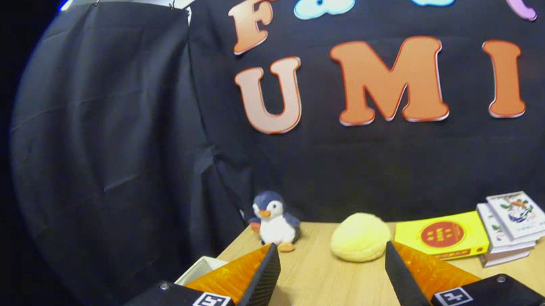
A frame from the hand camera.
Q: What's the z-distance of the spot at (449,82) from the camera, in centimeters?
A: 48.5 cm
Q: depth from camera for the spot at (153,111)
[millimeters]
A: 930 mm
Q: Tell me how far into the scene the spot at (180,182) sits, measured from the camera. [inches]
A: 40.0 in
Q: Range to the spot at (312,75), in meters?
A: 0.737 m
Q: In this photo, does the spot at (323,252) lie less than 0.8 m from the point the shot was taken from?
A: yes
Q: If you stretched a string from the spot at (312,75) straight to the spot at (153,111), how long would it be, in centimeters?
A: 73.5 cm
